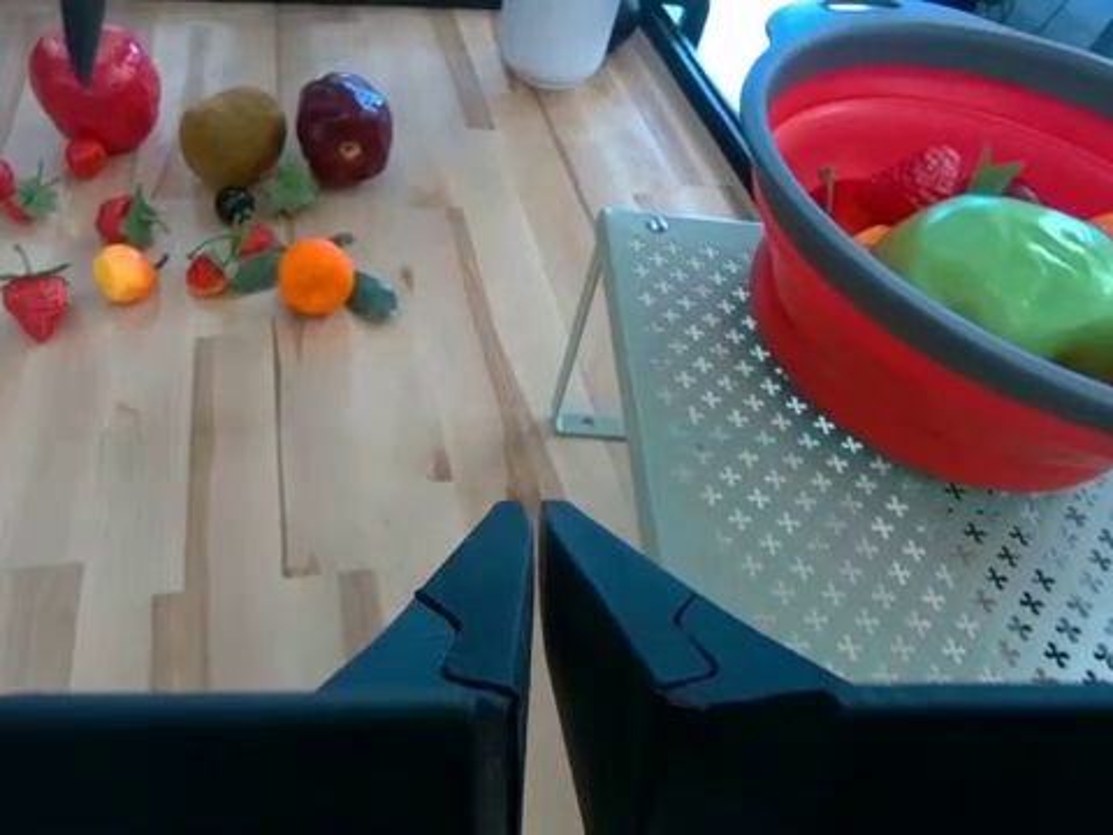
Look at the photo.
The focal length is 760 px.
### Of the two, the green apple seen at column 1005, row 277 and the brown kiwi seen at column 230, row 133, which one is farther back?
The brown kiwi, by depth.

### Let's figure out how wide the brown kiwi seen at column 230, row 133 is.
About 7.1 centimeters.

